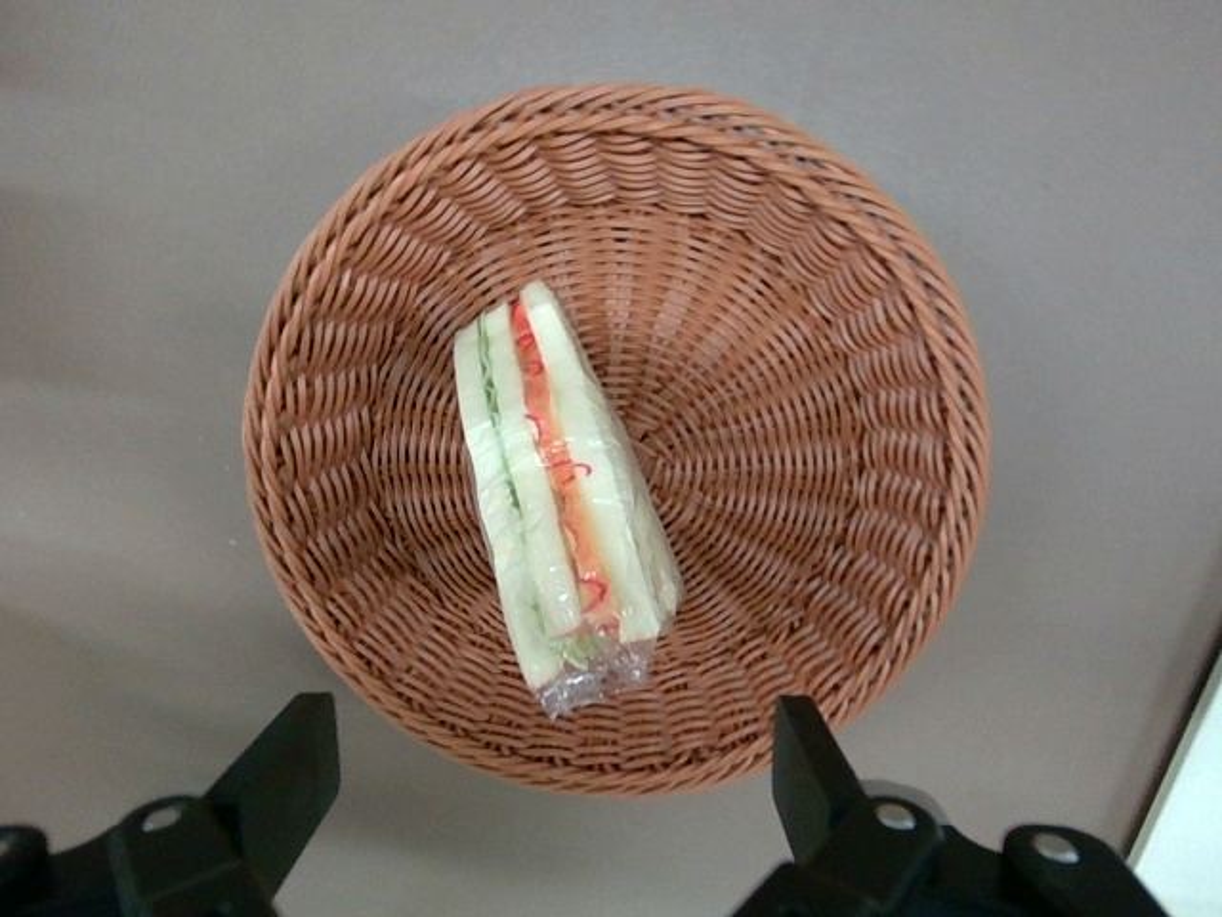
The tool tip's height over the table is 8in.
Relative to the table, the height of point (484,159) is 2in.
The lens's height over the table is 13in.
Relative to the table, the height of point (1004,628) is 0in.
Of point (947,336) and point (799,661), point (799,661) is lower.
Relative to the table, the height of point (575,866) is 0in.
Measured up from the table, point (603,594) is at 5in.
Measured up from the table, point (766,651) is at 1in.
